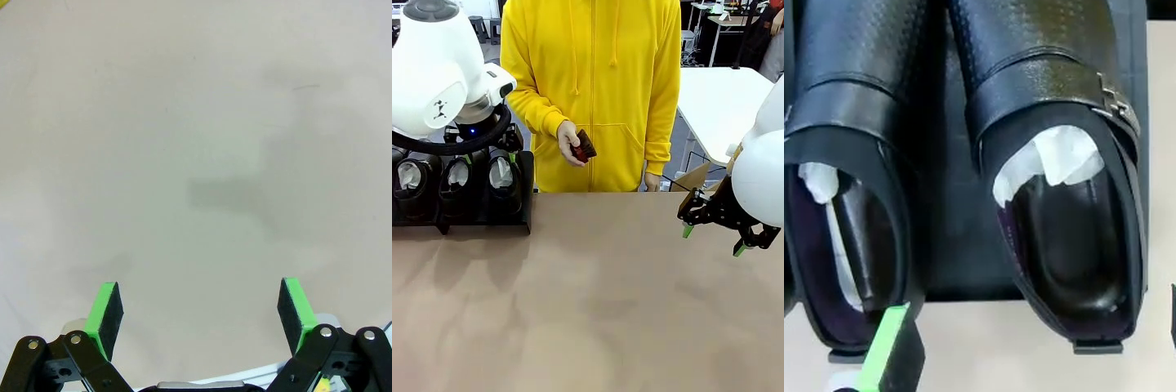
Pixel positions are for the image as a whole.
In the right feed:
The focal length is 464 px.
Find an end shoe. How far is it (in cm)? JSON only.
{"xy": [1042, 105], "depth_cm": 18.1}
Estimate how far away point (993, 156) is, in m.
0.186
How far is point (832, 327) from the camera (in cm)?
22.6
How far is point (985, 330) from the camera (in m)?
0.362
